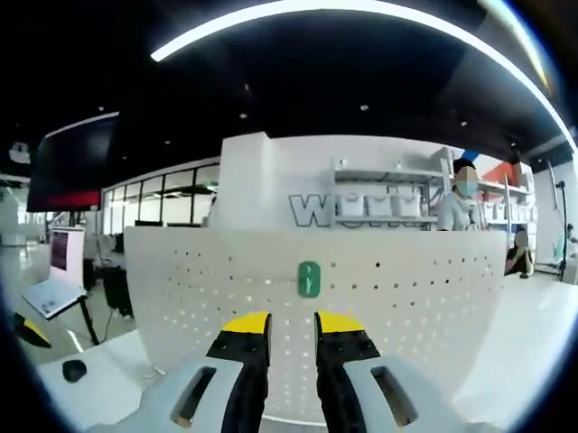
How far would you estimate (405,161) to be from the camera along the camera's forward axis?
8.038ft

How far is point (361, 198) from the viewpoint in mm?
1983

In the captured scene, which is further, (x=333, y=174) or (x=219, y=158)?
(x=219, y=158)

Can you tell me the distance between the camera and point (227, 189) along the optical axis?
2713mm

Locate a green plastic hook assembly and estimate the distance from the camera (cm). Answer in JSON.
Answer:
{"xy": [309, 279], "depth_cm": 21.4}

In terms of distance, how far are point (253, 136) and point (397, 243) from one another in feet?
9.625

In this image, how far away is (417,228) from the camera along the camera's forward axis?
2.373 metres

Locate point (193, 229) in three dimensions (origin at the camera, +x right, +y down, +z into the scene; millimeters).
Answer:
(-142, 9, 249)

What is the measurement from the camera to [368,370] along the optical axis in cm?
4.7

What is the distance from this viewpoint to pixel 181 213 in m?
3.727

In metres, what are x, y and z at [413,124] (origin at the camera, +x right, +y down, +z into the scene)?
(1.769, -1.460, 2.115)

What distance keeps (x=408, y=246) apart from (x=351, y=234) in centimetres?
7.2

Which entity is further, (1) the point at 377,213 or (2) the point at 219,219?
(2) the point at 219,219

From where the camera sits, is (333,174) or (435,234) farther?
(333,174)

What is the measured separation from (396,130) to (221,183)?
9.270 feet

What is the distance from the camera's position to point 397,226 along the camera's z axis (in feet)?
8.075

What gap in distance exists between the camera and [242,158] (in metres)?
2.700

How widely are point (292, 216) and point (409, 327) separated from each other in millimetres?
2600
